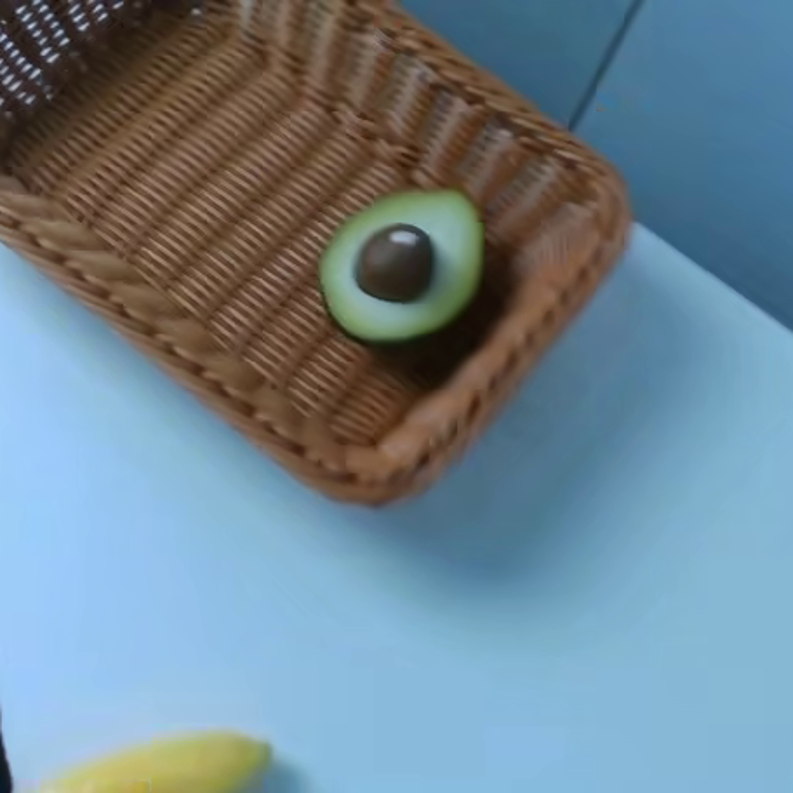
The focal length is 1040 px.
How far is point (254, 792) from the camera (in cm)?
43.5
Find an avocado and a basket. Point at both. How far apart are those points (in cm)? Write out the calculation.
Avocado: pixel (402, 261), depth ≈ 44.5 cm
Basket: pixel (171, 152), depth ≈ 50.8 cm
Difference across the image ≈ 12.6 cm
Depth difference = 50.8 − 44.5 = 6.3 cm
Total distance = √(difference across the image² + depth difference²) = √(12.6² + 6.3²) = 14.1 cm
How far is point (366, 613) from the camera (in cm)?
46.2
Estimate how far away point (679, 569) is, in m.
0.483
